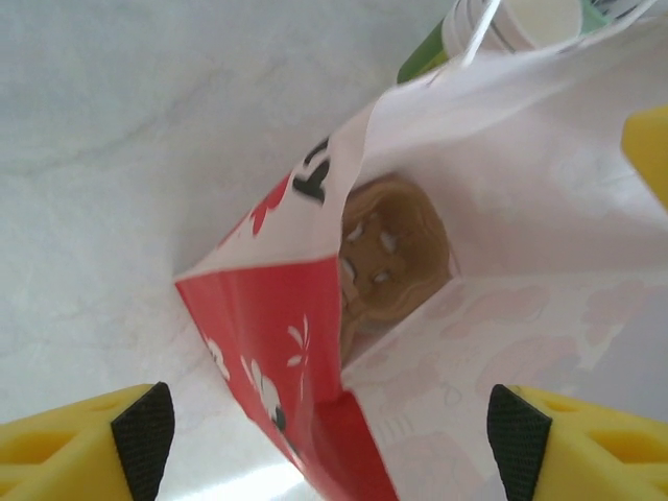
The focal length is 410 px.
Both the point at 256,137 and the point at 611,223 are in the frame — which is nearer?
the point at 611,223

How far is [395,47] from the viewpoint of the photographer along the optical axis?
17.27 inches

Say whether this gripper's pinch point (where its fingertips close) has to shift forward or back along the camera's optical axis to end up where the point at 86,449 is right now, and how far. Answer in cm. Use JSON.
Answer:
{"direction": "back", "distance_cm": 2.9}

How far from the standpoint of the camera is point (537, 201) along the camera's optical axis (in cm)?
26.2

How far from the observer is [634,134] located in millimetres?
144

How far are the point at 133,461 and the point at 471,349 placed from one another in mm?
218

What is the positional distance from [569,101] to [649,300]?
0.365 ft

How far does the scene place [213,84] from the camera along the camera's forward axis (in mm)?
351

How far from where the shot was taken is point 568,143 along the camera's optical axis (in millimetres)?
227

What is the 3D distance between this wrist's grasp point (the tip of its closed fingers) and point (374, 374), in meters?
0.204

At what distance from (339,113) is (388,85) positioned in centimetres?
7.2

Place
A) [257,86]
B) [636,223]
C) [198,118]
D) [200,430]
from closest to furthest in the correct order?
1. [636,223]
2. [200,430]
3. [198,118]
4. [257,86]

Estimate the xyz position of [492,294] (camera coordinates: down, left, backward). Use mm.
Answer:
(32, -120, -299)

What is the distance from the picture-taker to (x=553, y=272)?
270 mm

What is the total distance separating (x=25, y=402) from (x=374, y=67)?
1.355ft

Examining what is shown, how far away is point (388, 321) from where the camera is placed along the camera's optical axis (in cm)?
33.8

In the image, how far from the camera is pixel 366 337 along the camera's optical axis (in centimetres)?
33.5

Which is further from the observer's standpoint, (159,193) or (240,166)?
(240,166)

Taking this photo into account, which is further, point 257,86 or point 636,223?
point 257,86

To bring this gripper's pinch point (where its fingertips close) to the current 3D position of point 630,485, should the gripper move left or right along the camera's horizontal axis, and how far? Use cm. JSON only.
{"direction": "right", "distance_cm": 4.1}

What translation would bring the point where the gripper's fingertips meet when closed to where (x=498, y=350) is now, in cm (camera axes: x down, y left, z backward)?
(2.2, -9.9, -14.6)

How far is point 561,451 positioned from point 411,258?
0.321 metres

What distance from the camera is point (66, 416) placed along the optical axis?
0.074 m

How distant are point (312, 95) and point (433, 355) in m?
0.262

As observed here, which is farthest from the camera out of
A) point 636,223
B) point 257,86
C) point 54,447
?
point 257,86

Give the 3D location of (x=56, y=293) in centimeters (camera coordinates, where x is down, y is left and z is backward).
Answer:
(2.9, 19.0, -28.4)

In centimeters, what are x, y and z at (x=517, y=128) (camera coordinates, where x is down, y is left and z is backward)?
(-7.4, -11.4, -24.6)
